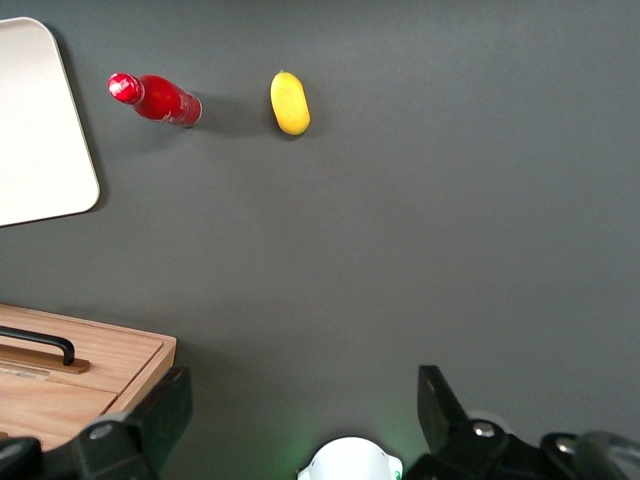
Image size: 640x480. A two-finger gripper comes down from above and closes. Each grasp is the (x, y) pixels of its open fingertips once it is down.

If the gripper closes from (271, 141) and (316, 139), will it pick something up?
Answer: No

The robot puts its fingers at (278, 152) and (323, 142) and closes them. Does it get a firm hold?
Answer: No

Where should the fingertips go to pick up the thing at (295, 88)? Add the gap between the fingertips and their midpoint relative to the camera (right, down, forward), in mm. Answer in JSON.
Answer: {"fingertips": [[267, 110], [312, 98]], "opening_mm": 66, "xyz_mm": [-49, -193, 545]}

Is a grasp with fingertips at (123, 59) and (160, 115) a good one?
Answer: Yes

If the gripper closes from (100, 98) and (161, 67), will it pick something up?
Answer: Yes

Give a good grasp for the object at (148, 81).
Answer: [[128, 111], [138, 71]]

